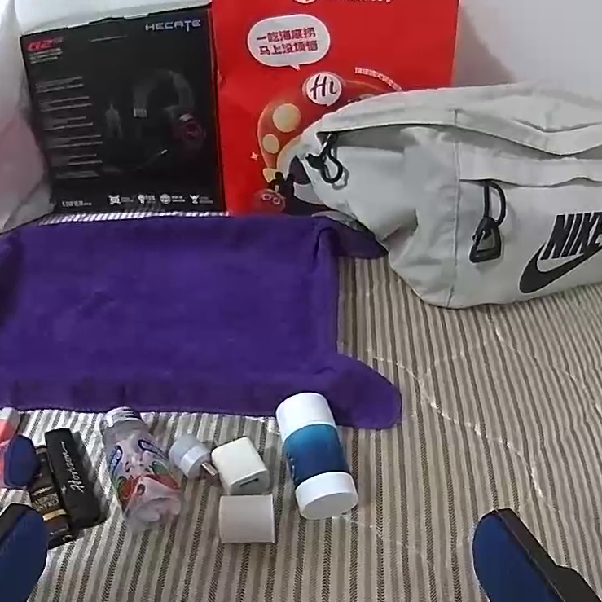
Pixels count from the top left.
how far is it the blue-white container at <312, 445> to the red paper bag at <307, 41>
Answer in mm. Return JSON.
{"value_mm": 349}

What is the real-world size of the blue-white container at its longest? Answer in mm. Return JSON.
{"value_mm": 80}

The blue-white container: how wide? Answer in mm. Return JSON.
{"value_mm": 34}

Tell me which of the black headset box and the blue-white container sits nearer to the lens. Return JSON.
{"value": "blue-white container"}

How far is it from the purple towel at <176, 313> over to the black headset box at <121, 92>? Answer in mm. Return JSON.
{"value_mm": 250}

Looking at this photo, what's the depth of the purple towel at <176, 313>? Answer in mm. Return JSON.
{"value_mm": 428}

